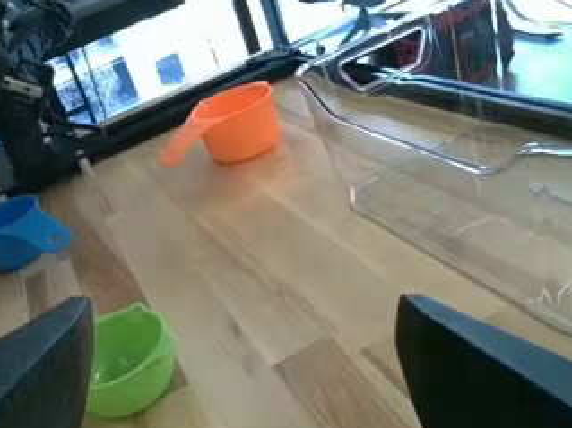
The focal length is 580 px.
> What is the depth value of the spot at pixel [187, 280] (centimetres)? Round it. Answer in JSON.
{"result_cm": 43}
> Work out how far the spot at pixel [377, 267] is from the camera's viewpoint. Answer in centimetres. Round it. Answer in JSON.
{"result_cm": 39}
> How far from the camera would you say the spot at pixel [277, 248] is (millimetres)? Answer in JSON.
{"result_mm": 437}
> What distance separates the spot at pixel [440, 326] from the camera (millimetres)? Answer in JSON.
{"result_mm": 94}
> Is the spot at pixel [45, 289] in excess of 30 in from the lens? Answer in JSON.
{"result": false}
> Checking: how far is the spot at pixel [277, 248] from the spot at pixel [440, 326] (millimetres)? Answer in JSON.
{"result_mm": 344}
